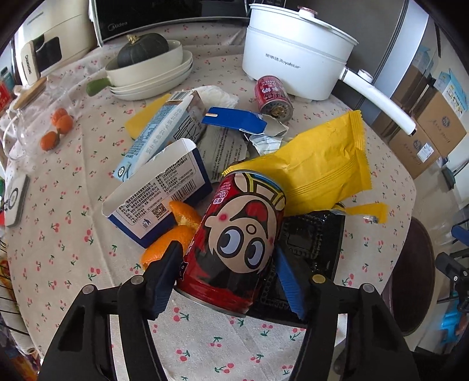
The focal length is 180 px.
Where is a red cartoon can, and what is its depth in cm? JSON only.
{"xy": [230, 249], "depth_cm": 8.7}
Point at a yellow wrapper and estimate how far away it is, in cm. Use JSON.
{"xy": [323, 167], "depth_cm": 11.2}
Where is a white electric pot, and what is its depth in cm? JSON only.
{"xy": [318, 64], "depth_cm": 22.3}
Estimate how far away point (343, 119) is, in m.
0.099
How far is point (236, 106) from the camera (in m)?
0.264
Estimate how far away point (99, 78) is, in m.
0.251
